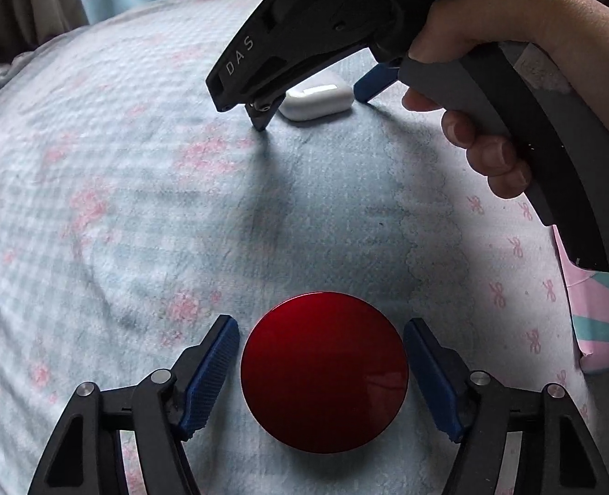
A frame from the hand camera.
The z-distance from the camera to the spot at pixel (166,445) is 4.6 cm.
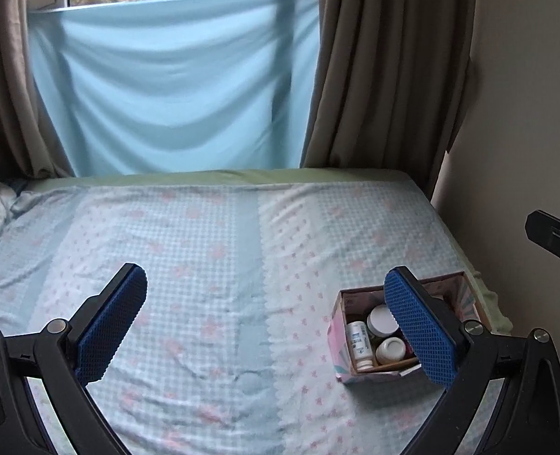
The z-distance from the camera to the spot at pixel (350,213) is 83.7 cm.
